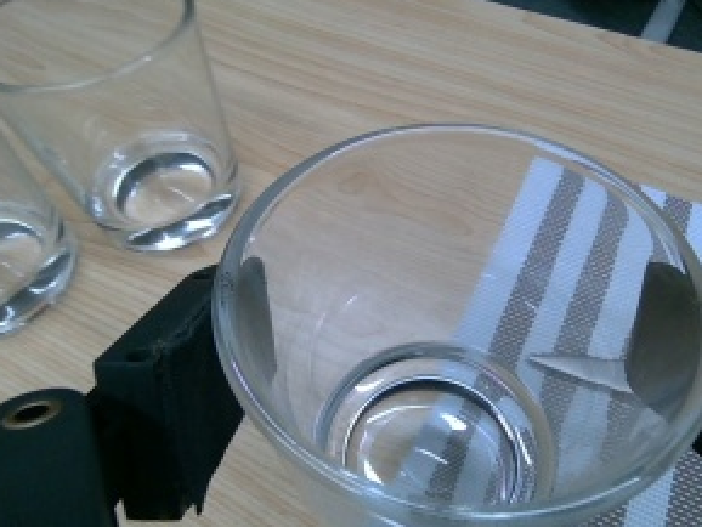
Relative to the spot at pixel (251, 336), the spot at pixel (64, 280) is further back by 5.5 inches.
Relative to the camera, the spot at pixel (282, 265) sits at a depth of 3.6 inches.
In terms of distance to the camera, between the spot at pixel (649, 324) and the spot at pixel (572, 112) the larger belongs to the spot at pixel (572, 112).
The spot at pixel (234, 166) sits 9.1 inches from the camera.
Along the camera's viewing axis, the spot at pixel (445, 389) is 5.4 inches out.
